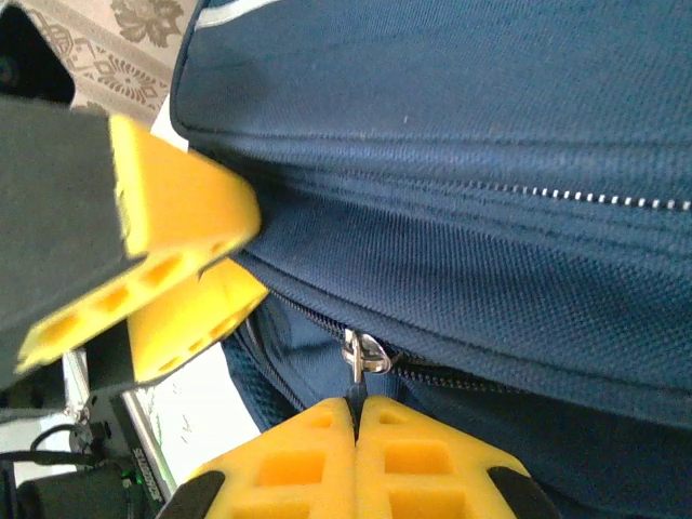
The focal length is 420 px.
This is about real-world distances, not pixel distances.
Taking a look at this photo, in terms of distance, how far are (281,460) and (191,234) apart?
53 millimetres

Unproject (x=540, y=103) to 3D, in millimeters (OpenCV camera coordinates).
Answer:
(31, -25, 68)

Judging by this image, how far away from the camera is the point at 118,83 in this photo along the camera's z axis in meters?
0.432

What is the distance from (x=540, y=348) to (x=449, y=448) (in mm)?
22

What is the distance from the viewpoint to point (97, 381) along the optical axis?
147 mm

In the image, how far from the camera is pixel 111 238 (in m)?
0.086

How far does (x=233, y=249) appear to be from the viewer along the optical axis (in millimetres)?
113

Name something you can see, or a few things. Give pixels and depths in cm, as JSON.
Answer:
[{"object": "backpack", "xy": [487, 97], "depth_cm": 7.4}, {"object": "floral tabletop", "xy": [108, 49], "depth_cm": 41.1}]

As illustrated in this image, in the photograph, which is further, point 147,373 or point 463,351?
point 147,373

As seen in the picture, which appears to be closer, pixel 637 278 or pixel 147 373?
pixel 637 278

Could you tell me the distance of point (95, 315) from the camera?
0.093m

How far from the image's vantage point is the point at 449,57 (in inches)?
3.24

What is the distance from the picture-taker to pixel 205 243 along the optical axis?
0.328 ft

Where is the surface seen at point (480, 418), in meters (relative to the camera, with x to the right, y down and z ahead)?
(0.030, 0.037, 0.097)

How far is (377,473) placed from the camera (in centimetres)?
6.2

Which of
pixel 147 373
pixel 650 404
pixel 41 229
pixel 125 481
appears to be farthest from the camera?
pixel 125 481

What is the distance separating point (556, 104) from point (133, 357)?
0.151m
